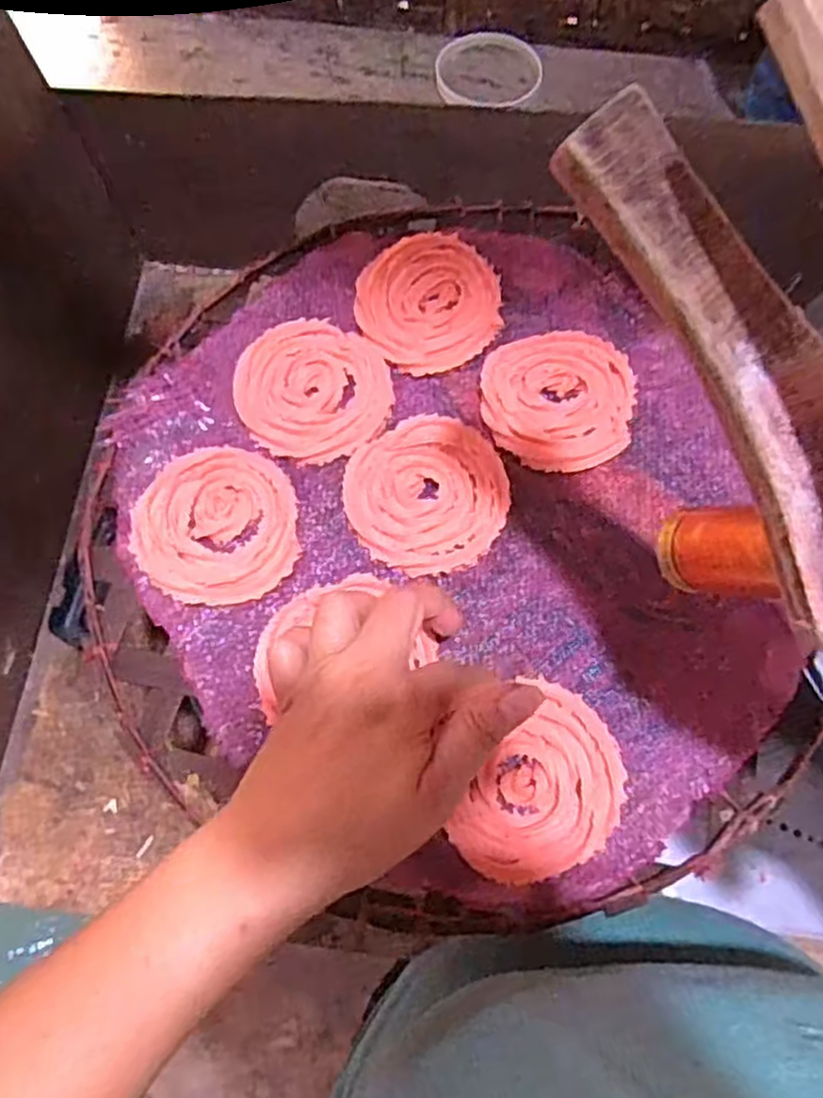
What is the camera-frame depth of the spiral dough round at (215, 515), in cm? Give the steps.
Edge pixels: (128, 546), (300, 546)
True size parallel to the image plane ≈ 8.8 cm
Apparent size = 300 − 128 = 172 px
Focal length ≈ 740 px
Depth = focal length × true size / apparent size = 740 × 8.8 / 172 = 37.9 cm
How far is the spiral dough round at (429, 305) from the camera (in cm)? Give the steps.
Edge pixels: (354, 302), (502, 302)
True size parallel to the image plane ≈ 8.3 cm
Apparent size = 502 − 354 = 148 px
Depth = focal length × true size / apparent size = 740 × 8.3 / 148 = 41.5 cm
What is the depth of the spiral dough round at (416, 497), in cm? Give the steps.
Edge pixels: (342, 496), (510, 496)
True size parallel to the image plane ≈ 8.6 cm
Apparent size = 510 − 342 = 168 px
Depth = focal length × true size / apparent size = 740 × 8.6 / 168 = 37.9 cm
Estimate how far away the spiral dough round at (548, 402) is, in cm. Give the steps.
Edge pixels: (480, 402), (636, 402)
True size parallel to the image plane ≈ 8.3 cm
Apparent size = 636 − 480 = 156 px
Depth = focal length × true size / apparent size = 740 × 8.3 / 156 = 39.4 cm
